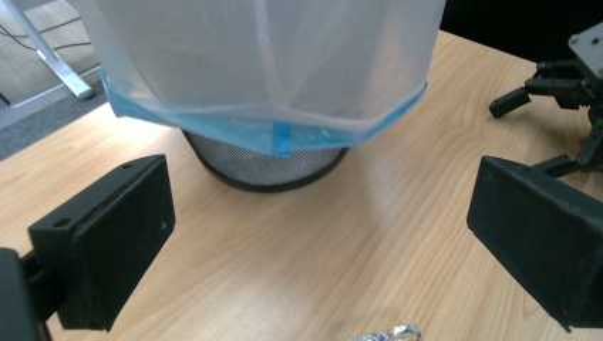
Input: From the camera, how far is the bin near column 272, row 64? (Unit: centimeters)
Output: 16
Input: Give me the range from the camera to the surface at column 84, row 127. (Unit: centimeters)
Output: 38
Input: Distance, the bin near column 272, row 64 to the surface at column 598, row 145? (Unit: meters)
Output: 0.31
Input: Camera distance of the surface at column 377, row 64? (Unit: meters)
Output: 0.17
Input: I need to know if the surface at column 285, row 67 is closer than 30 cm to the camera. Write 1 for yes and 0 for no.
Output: 1
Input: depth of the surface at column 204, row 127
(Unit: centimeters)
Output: 21
